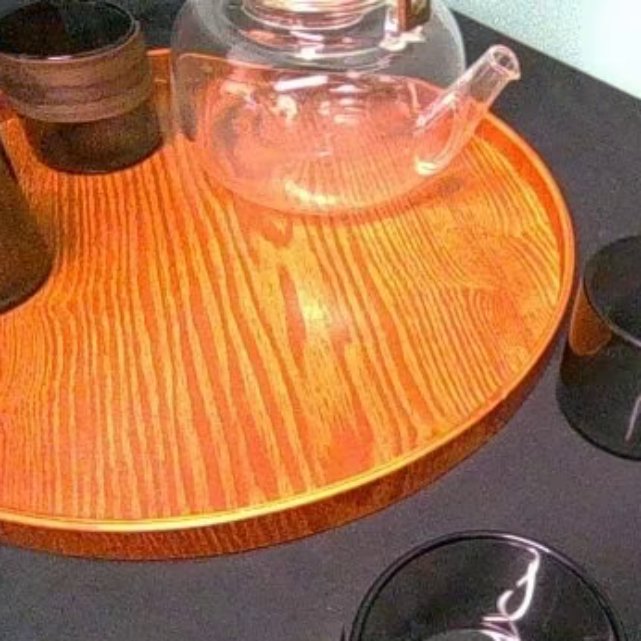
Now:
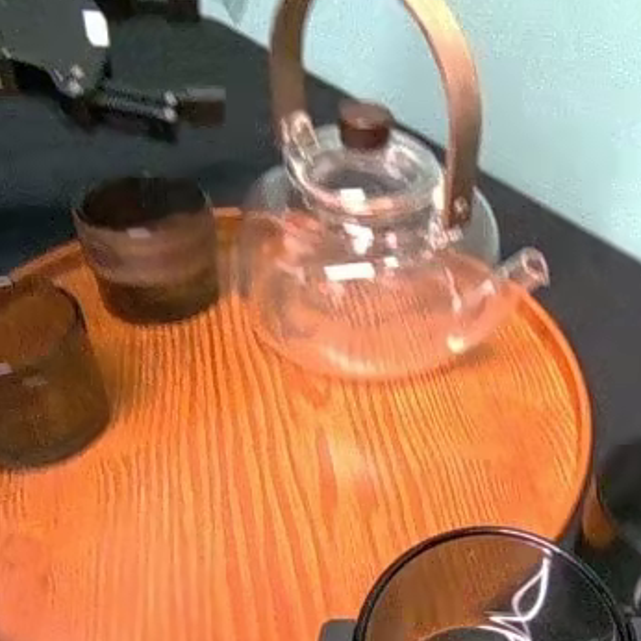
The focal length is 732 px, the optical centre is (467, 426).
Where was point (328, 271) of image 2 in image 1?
[278, 87]
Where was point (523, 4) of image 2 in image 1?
out of view
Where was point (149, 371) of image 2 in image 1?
[90, 221]
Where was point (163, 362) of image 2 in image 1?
[106, 210]
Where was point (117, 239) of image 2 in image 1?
[37, 67]
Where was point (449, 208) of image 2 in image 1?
[405, 5]
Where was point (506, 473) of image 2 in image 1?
[486, 300]
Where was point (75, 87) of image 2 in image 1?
out of view
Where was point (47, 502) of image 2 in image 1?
out of view
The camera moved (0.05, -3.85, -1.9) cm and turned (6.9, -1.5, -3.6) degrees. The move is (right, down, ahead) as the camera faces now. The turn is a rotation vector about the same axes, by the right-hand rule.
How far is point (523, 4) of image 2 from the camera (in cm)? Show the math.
Match in image 1: out of view, so can't triangulate
Depth by eye ≈ 50.6 cm
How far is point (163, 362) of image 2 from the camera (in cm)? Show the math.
Match in image 1: (106, 210)
Lens distortion: small
Corrected for the turn = (106, 210) rotated by (-6.9, 1.5, 3.6) degrees = (150, 284)
Parallax in y = 284 - 362 = -78 px
Pixels from centre = 284 - 426 = -142 px
Depth = (focal length * move down - pixels from centre * move ahead) / parallax = (732 * (-3.85) - (-142) * (-1.9)) / (-78) = (-2818.2 - 269.8) / (-78) = -3088 / (-78) = 39.6 cm
